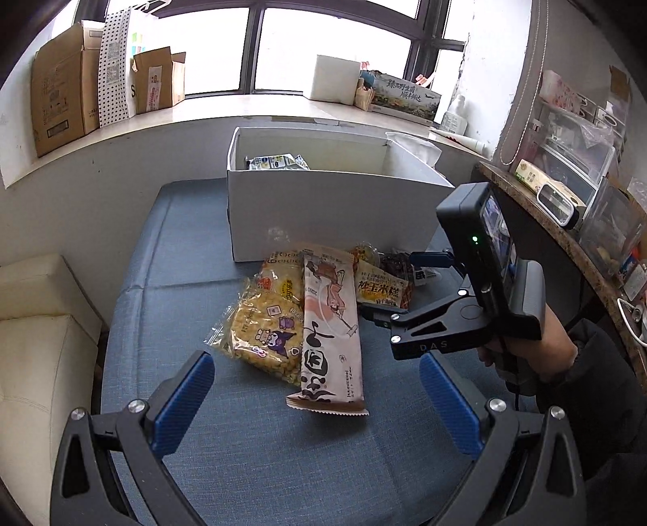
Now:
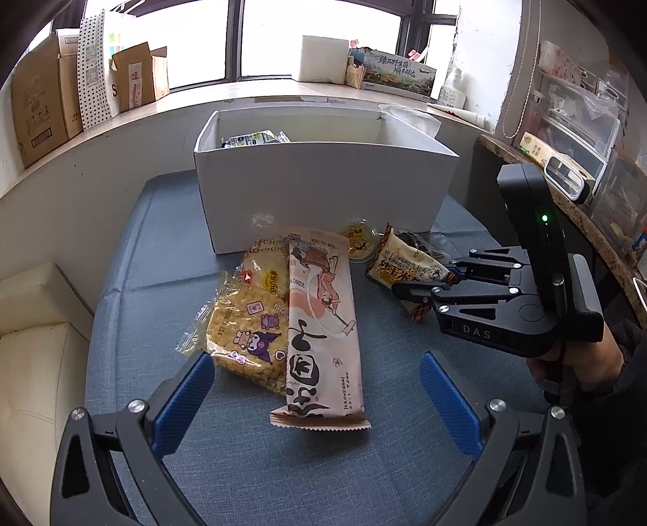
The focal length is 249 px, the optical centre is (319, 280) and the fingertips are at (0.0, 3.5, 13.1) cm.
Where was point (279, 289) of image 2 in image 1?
[294, 296]
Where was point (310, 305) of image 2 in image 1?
[321, 310]
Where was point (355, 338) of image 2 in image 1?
[357, 339]
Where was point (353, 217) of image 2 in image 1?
[358, 238]
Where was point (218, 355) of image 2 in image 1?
[242, 349]
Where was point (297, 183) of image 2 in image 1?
[312, 205]
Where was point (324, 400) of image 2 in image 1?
[331, 388]
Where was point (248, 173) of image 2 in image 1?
[272, 194]
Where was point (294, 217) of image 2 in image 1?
[305, 233]
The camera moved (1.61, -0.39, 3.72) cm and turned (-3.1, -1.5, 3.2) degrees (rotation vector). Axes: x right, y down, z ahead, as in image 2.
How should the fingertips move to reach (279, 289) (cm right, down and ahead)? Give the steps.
In image 1: (294, 296)
Lens distortion: small
Without the rotation = (294, 296) rotated by (3.1, 1.5, -3.2) degrees = (301, 284)
Shift in x = 301 - 279 = 22 px
Pixels from centre = 301 - 319 = -18 px
Depth = (focal length * move right - pixels from centre * move ahead) / shift = (249 * 1.61 - (-18) * 3.72) / 22 = (400.89 - (-66.96)) / 22 = 467.85 / 22 = 21.3 cm
Right of the camera = (x - centre x) * depth / focal length = (279 - 319) * 21.3 / 249 = -3.4 cm
Down from the camera = (y - centre y) * depth / focal length = (289 - 280) * 21.3 / 249 = 0.8 cm
From the fingertips = (right, down, depth) - fingertips = (-3.4, 0.8, 21.3) - (0.0, 3.5, 13.1) = (-3.4, -2.7, 8.2) cm
Between the fingers? no
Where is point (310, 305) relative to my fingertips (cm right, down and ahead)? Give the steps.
In image 1: (321, 310)
Lens distortion: small
Without the rotation = (321, 310) rotated by (3.1, 1.5, -3.2) degrees = (329, 296)
Shift in x = 329 - 310 = 19 px
Pixels from centre = 329 - 319 = 10 px
Depth = (focal length * move right - pixels from centre * move ahead) / shift = (249 * 1.61 - 10 * 3.72) / 19 = (400.89 - 37.2) / 19 = 363.69 / 19 = 19.1 cm
Right of the camera = (x - centre x) * depth / focal length = (310 - 319) * 19.1 / 249 = -0.7 cm
Down from the camera = (y - centre y) * depth / focal length = (305 - 280) * 19.1 / 249 = 1.9 cm
From the fingertips = (right, down, depth) - fingertips = (-0.7, 1.9, 19.1) - (0.0, 3.5, 13.1) = (-0.7, -1.6, 6.0) cm
Between the fingers? no
